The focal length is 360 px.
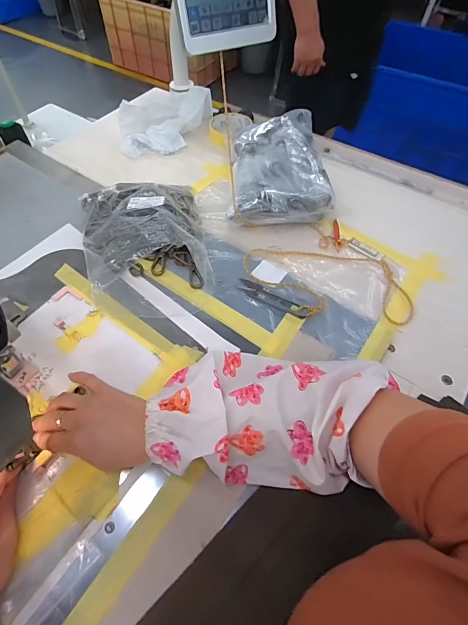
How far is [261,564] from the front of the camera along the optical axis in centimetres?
33.4

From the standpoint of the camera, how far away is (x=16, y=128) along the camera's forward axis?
30.70 inches

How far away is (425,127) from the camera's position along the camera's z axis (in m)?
1.71

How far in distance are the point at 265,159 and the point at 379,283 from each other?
0.25 m

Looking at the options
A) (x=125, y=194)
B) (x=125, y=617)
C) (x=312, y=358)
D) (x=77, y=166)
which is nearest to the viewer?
(x=125, y=617)

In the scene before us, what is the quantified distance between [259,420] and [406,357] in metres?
0.23

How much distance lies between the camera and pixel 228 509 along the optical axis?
0.35 meters

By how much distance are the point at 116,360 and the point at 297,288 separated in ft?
0.82

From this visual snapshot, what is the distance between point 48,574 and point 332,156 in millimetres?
732

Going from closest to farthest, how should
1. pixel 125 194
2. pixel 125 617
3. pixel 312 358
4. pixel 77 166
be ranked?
pixel 125 617, pixel 312 358, pixel 125 194, pixel 77 166

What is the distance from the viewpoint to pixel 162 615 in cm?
30.8

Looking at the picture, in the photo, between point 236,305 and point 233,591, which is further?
point 236,305

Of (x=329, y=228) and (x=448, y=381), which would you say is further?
(x=329, y=228)

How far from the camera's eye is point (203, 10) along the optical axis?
1.498ft

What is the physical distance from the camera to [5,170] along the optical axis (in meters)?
0.63

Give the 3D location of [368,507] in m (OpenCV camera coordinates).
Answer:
(0.122, 0.177, 0.347)

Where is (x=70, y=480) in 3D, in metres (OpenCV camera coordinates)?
(-0.163, 0.166, 0.358)

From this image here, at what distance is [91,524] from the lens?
1.122ft

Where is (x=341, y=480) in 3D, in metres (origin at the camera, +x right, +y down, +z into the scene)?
(0.099, 0.154, 0.347)

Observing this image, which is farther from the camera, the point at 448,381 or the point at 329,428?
the point at 448,381

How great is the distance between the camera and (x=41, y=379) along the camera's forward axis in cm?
41.1

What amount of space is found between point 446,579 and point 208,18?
2.028 feet

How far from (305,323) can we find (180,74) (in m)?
0.57
